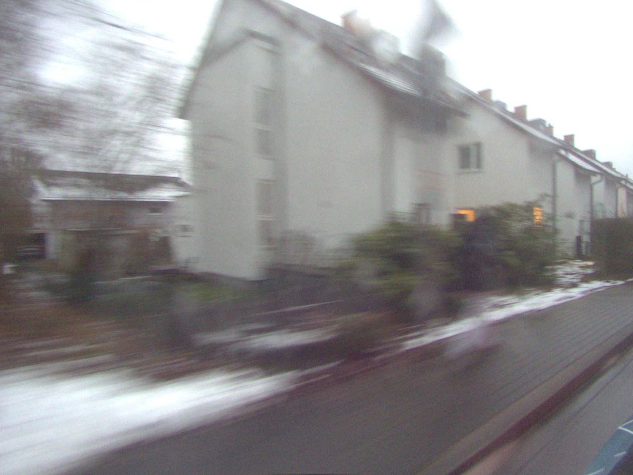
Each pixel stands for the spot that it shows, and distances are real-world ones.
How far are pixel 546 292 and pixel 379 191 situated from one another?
4.24 meters

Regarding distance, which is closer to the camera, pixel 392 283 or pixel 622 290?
pixel 392 283

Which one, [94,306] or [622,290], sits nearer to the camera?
[622,290]

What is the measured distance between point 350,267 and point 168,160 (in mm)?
7998

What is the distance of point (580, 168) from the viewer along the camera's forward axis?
20216mm

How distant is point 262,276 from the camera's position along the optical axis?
39.7 ft

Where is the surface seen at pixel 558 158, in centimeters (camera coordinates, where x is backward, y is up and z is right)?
(-1772, 341, 1091)

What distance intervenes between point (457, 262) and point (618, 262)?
35.8ft

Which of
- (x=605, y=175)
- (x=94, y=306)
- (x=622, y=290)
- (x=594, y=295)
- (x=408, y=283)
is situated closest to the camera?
(x=408, y=283)

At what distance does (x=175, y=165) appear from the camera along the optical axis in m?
13.6

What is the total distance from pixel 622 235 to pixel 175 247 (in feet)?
58.4

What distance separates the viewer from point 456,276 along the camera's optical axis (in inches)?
177

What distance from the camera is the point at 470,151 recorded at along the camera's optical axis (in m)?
17.8

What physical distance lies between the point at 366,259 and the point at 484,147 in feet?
43.7

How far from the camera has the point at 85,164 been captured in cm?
1066

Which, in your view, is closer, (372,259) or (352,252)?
(372,259)

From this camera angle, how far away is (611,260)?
12399mm

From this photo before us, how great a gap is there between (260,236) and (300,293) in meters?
2.30

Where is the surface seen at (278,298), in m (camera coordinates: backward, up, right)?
(-10.63, -1.59, -1.03)

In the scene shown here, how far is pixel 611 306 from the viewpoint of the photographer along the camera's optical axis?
24.6ft

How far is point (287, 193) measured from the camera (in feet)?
40.5

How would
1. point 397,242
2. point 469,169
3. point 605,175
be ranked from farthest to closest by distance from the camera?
point 605,175 → point 469,169 → point 397,242

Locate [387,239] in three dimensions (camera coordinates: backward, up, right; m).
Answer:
(-6.19, -0.03, 1.12)
